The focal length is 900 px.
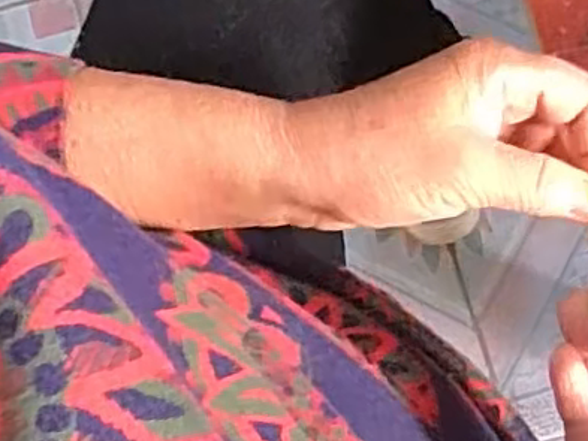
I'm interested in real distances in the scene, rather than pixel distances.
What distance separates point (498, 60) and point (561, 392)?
120mm

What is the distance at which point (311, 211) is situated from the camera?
32.5 centimetres

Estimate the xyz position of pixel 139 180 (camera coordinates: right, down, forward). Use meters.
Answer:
(-0.053, -0.014, 0.331)

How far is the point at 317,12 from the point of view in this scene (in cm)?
50.2

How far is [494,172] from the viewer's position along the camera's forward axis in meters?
0.30

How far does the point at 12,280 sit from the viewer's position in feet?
0.66

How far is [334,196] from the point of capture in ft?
1.03

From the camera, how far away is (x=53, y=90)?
339 millimetres

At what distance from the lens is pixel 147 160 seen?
1.083 ft

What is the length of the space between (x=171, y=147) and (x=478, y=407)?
172 millimetres

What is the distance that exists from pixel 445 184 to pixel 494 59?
0.05 meters

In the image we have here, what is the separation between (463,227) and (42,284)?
69.0 cm

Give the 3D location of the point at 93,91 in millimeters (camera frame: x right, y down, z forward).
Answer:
(-70, -45, 338)

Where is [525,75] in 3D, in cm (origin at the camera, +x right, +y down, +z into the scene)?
(8.1, -5.1, 31.0)

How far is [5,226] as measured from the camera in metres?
0.21

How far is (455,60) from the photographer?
0.32m
